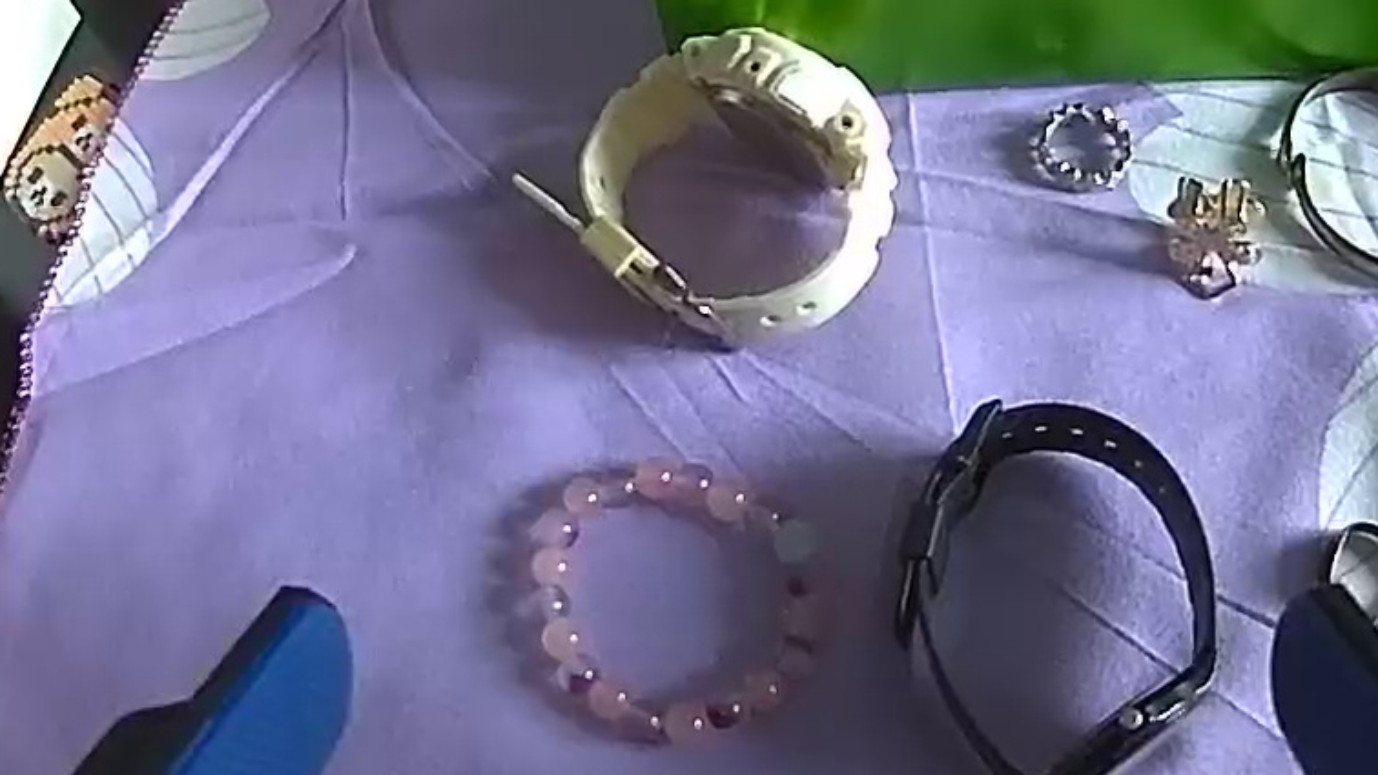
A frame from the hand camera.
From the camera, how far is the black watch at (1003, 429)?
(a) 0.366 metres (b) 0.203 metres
b
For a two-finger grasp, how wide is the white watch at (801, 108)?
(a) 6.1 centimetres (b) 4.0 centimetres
a
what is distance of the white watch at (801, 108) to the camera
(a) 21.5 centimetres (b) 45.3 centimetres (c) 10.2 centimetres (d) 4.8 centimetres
a
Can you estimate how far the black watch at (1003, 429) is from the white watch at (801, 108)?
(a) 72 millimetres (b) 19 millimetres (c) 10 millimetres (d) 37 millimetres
a
